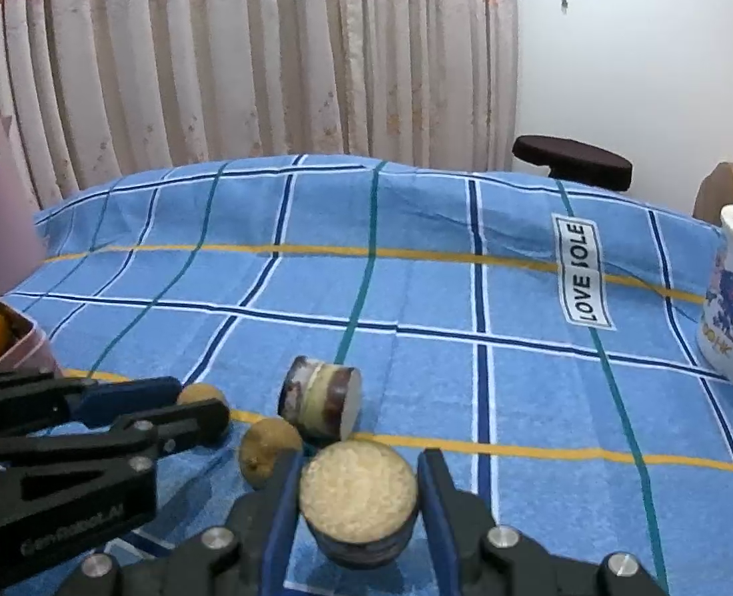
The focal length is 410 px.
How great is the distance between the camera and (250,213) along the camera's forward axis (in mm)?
338

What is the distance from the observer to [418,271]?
28.4cm

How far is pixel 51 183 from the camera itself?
0.75 metres

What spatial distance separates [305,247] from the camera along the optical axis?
1.034ft

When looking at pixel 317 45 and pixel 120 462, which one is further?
pixel 317 45

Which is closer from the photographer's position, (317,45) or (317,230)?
(317,230)

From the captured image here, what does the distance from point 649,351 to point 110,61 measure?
123.4 cm

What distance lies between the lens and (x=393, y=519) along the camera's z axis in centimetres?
9.3

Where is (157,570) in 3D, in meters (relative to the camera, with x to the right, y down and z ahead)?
(-0.043, 0.054, 0.061)

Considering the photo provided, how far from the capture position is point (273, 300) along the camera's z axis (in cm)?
27.0

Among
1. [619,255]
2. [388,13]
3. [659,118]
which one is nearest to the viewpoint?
[619,255]

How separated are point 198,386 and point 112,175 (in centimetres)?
100.9

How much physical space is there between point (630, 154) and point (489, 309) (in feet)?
7.61

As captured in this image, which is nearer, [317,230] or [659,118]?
[317,230]

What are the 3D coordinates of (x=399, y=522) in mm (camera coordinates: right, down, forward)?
(9, 57, 93)

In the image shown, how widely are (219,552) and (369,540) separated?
0.04m

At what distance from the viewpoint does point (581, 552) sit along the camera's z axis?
0.378ft

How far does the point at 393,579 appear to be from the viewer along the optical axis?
0.378ft

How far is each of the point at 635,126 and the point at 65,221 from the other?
98.07 inches

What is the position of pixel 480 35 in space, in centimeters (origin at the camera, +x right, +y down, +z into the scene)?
(58.4, -138.4, 174.3)

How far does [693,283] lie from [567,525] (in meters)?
0.24

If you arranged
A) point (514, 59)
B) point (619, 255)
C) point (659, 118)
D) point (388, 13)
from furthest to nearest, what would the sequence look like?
point (514, 59) > point (659, 118) > point (388, 13) > point (619, 255)

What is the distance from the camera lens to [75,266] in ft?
1.16
